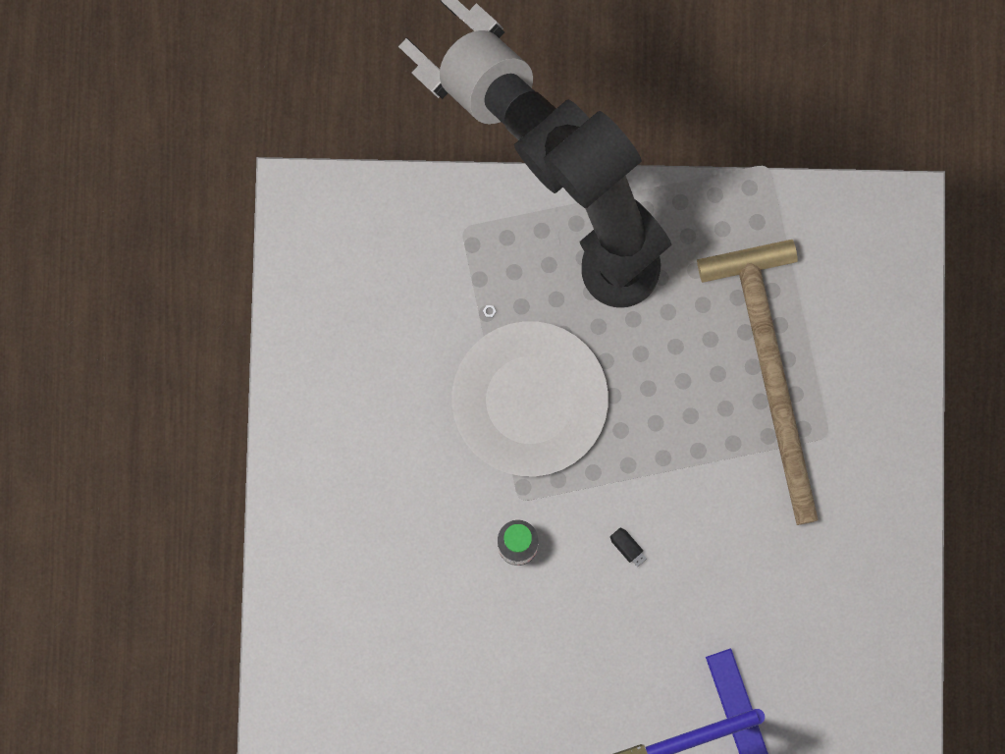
- how far away is the spot at pixel [532, 363] from the camera in this shot
In meters, please. A rough figure will do.
- 3.5 metres
- How far is the spot at pixel [530, 142] from where the picture was taken (meters)? A rough figure will do.
- 3.2 metres
- What's the camera's distance to the hammer at pixel [769, 357] (meters)? A rough figure will do.
- 3.5 metres
